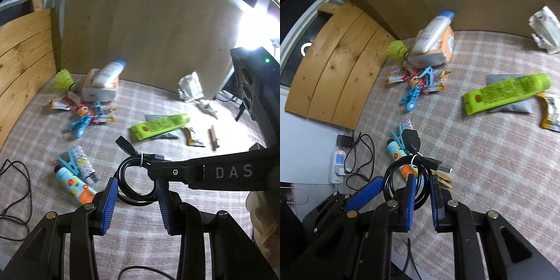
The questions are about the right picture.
more distant: the spot at 410,64 or the spot at 365,182	the spot at 365,182
more distant: the spot at 467,49 or the spot at 377,124	the spot at 377,124
Distance (the spot at 467,49, the spot at 346,174)	47.8 cm
